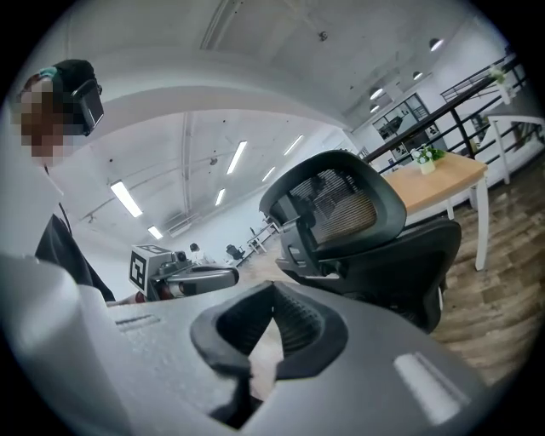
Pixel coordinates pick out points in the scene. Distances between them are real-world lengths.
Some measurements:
So how far is the spot at pixel (x=275, y=111) from the spot at pixel (x=258, y=172)?
roughly 5.59 m
Who is nearer to the camera, the spot at pixel (x=351, y=165) or the spot at pixel (x=329, y=123)?
the spot at pixel (x=351, y=165)
Find the distance between the spot at pixel (x=275, y=111) and the camera.
roughly 1.40 m
How much more depth does the spot at pixel (x=258, y=172) have than the spot at pixel (x=221, y=157)?
roughly 2.77 m
The spot at pixel (x=386, y=245) is how far from the camera?
roughly 0.15 m
Let me know whether the spot at pixel (x=262, y=266) is farther from the camera than 5 m. Write 1 for yes and 0 for no.
0
